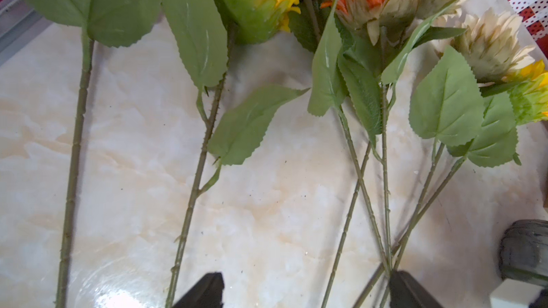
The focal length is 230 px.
In this image, the thin leafy green stem at (357,187) sits on the gripper's right.
The forward offset of the thin leafy green stem at (357,187) from the gripper's fingertips along the gripper's axis is 0.14 m.
